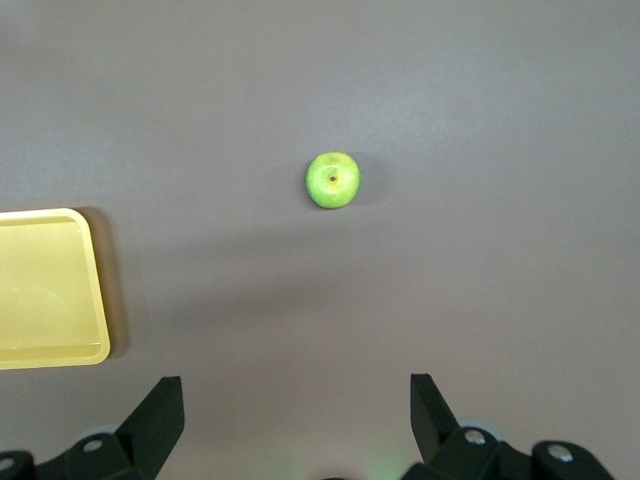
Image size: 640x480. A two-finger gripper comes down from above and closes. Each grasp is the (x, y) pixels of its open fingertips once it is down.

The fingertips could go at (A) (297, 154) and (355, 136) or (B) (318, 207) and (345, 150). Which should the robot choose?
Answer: B

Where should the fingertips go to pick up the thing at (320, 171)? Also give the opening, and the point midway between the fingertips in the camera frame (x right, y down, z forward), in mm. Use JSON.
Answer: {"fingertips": [[308, 160], [356, 199]], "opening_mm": 90, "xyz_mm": [15, -88, 559]}

